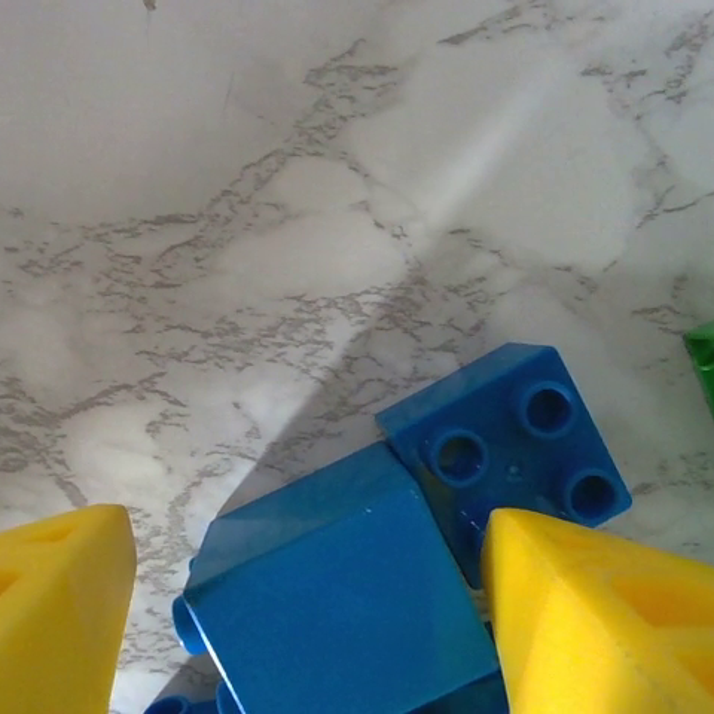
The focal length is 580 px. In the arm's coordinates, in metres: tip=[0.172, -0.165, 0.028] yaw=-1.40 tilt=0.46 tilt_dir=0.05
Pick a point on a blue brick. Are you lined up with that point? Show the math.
Blue brick: pixel (327, 603)
Spot straight below the gripper: (308, 535)
Error right in the picture ≈ 0.003 m
Error up in the picture ≈ -0.007 m
Picture right, in the arm's axes = (cos(yaw), sin(yaw)) = (cos(-1.40), sin(-1.40)) = (0.170, -0.985)
Picture up, in the arm's axes = (-sin(yaw), cos(yaw)) = (0.985, 0.170)
Move = error right × picture right + error up × picture up = 0.003 × (0.170, -0.985) + (-0.007) × (0.985, 0.170) = (-0.006, -0.004) m
New position = tip + move = (0.172, -0.165) + (-0.006, -0.004) = (0.166, -0.169) m
Length of the move = √((-0.006)² + (-0.004)²) = 0.007 m
Lined up (within 0.02 m)? 0.007 < 0.02, so yes
